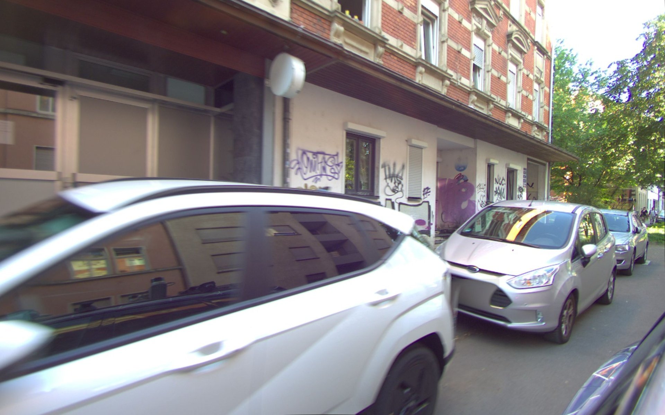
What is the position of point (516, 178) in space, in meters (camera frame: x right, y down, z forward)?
(7.38, -0.94, 13.46)

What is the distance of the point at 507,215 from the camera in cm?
577

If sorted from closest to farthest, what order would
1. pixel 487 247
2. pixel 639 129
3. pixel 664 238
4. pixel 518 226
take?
1. pixel 487 247
2. pixel 518 226
3. pixel 664 238
4. pixel 639 129

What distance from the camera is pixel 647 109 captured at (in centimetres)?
1709

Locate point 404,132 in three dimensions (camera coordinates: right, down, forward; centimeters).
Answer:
(184, -164, 823)

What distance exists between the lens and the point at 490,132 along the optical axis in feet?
33.6

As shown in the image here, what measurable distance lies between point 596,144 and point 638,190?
98.3ft

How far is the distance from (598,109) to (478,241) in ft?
83.1

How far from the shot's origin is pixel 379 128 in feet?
24.8

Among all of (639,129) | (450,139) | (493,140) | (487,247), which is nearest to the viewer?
(487,247)

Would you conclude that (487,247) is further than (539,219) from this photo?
No

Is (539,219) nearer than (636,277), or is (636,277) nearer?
(539,219)

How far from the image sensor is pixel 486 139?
37.0ft

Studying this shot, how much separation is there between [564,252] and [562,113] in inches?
880

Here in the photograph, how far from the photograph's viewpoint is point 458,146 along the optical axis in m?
11.2

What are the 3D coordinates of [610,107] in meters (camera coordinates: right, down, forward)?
(14.85, -4.88, 18.07)

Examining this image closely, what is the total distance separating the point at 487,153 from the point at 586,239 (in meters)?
6.87

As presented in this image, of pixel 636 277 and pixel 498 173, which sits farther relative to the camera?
pixel 498 173

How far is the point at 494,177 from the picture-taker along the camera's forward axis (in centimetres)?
1191

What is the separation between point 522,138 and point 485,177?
1.66 metres

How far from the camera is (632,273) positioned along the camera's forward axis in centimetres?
801

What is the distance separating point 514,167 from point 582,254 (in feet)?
32.9

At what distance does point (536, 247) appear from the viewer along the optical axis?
4.18m
